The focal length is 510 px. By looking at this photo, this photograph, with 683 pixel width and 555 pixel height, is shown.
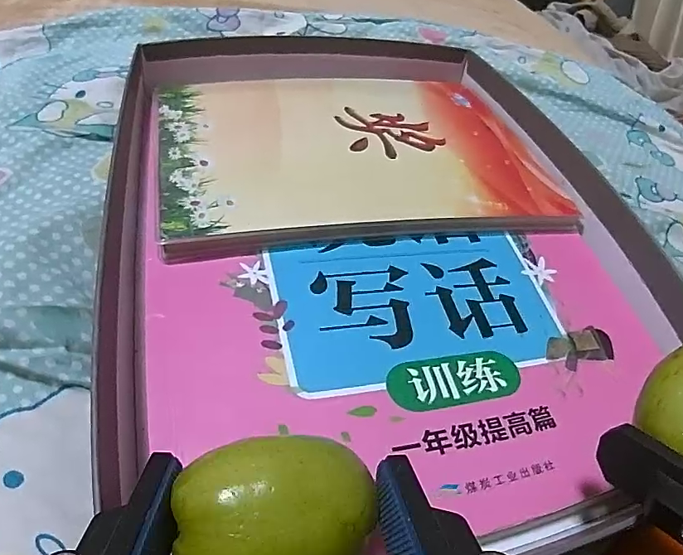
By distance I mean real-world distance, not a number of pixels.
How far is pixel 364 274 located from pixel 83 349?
10.8 centimetres

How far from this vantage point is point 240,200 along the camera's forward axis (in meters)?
0.208

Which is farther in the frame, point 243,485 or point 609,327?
point 609,327

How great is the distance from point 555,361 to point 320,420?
9.7 centimetres

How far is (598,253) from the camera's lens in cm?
23.7

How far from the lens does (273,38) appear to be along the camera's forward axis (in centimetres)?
29.8

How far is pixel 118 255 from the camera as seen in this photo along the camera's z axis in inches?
6.50

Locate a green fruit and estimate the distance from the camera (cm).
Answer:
[274, 519], 9.3 cm

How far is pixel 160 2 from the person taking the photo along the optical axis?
1.356 ft

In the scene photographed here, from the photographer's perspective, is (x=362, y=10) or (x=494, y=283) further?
(x=362, y=10)

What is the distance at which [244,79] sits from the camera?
290 mm

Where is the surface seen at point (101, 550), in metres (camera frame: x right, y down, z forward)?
(-0.041, 0.047, 0.073)

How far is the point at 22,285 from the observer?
154mm

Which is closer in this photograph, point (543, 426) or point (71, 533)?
point (71, 533)

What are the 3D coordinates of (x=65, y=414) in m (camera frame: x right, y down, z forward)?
(-0.087, 0.042, 0.140)

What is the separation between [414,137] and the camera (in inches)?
10.40

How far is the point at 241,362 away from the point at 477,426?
82 millimetres

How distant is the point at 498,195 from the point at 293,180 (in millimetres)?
99
